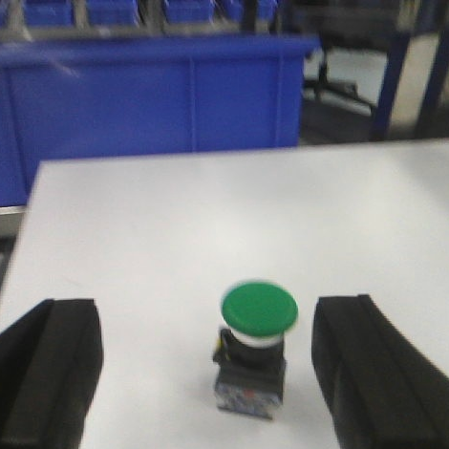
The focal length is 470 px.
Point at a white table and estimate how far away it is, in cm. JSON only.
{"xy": [198, 211], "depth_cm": 43.2}
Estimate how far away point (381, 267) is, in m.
0.36
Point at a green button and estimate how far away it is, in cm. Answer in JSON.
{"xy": [259, 310], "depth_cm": 21.9}
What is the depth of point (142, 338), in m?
0.30
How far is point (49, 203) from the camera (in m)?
0.44
